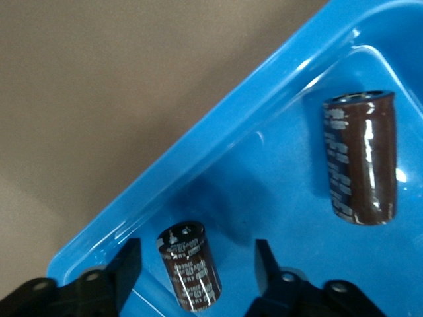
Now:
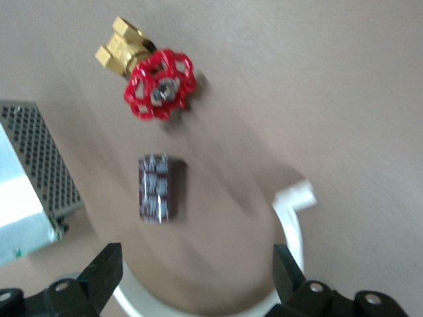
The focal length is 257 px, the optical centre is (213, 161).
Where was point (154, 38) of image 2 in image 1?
out of view
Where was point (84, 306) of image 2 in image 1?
on the gripper
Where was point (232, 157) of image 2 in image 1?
out of view
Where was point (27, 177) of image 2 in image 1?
out of view
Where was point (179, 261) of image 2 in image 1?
out of view
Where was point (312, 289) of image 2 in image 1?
on the gripper
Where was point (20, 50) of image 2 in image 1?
out of view
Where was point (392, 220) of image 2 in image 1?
out of view
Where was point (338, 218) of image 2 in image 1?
out of view
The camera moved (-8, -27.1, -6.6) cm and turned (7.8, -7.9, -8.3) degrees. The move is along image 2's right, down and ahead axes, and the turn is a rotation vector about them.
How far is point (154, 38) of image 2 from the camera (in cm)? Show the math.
In image 1: out of view, so can't triangulate
Depth by eye ≈ 19.3 cm
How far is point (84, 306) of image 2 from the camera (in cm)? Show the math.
In image 1: it moves with the camera, so can't triangulate
Depth by eye ≈ 8.5 cm
